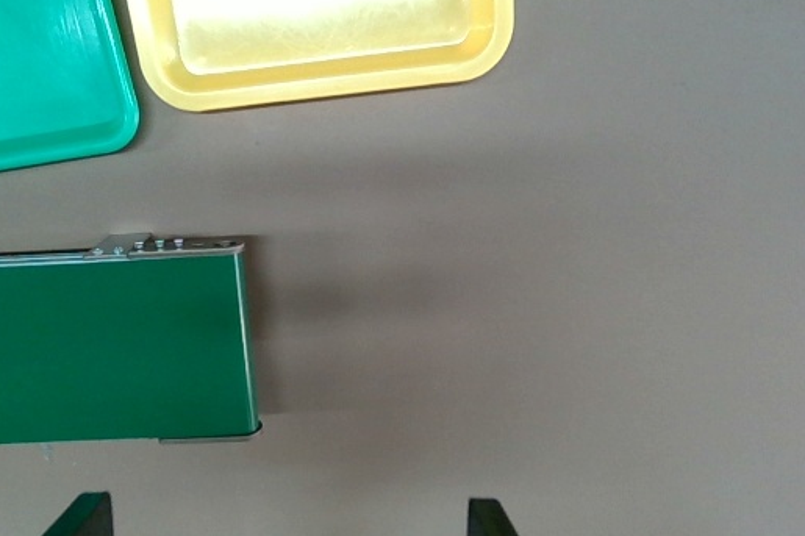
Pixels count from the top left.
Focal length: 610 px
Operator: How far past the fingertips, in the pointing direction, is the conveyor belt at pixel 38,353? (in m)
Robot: 0.293 meters
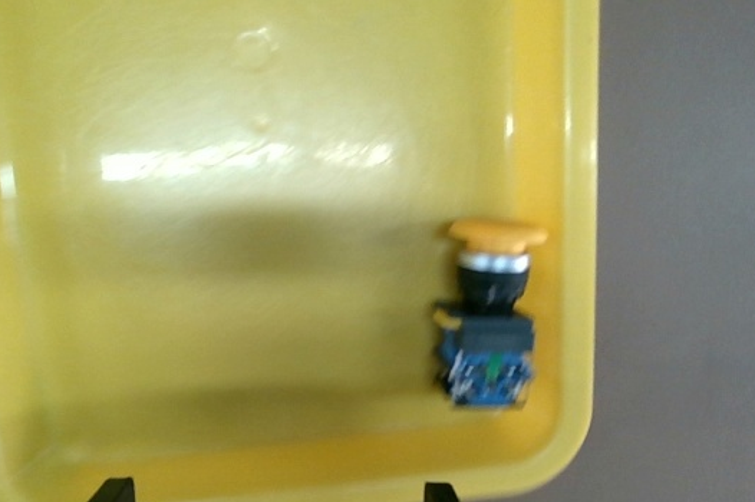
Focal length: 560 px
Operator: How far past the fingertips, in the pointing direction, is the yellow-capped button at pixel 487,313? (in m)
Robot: 0.075 meters
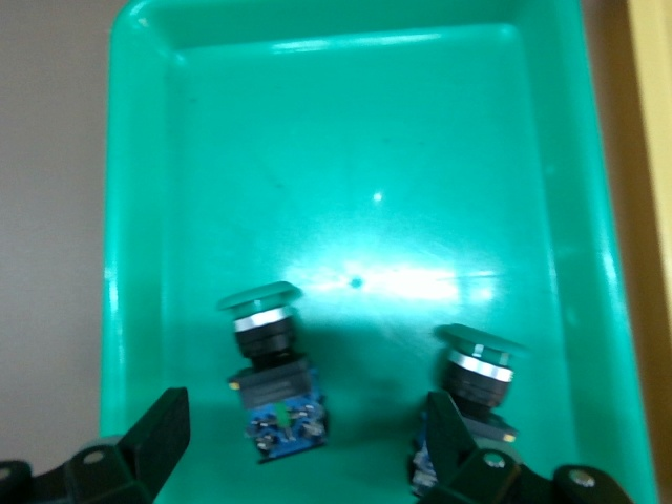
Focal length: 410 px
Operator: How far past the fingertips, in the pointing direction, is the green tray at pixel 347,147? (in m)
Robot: 0.079 meters
